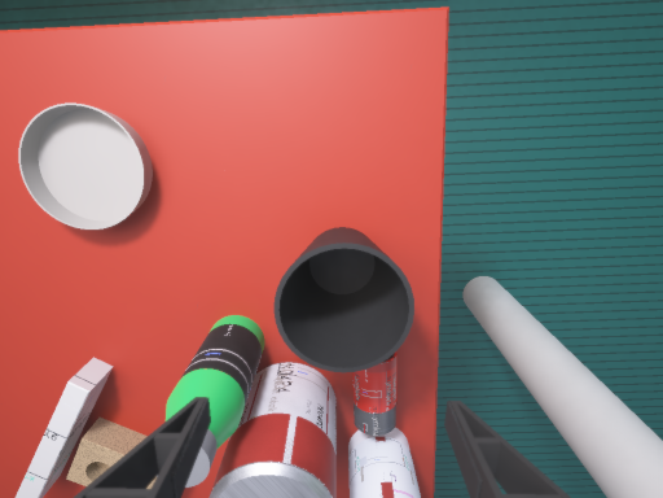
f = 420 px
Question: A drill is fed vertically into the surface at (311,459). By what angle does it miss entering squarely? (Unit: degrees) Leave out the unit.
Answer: 90

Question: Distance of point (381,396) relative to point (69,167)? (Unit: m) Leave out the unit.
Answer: 0.27

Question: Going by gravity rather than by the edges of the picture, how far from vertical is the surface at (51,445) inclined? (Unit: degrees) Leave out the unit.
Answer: 90

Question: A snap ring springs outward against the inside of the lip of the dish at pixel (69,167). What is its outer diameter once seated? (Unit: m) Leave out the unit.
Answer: 0.08

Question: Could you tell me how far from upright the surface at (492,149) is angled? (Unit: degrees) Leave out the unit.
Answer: 90

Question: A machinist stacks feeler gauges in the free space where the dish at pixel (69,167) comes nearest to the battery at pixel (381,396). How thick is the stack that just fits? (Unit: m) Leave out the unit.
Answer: 0.18

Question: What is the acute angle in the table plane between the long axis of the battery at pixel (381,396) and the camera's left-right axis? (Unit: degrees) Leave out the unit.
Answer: 88

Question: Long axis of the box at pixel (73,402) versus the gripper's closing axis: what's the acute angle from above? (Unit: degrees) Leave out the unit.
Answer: 61

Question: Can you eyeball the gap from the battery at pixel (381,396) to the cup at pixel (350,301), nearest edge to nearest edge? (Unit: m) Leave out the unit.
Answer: 0.03

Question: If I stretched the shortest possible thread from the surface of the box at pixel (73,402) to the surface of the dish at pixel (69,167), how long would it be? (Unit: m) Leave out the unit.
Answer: 0.11

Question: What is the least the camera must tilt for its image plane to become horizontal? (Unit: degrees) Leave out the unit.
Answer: 16

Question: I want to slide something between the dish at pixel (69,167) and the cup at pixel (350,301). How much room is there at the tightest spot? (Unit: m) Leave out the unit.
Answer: 0.11

